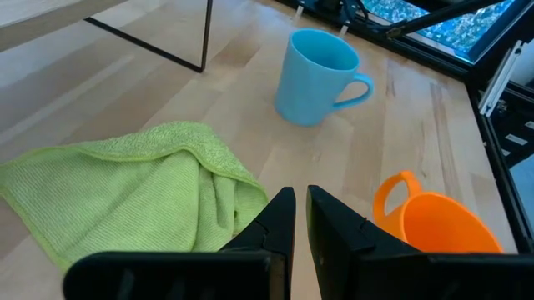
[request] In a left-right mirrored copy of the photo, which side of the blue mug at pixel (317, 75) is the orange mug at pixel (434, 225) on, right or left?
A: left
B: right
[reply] A: left
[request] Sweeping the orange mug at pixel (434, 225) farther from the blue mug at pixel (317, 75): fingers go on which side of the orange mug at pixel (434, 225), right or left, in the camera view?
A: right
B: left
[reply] B: left
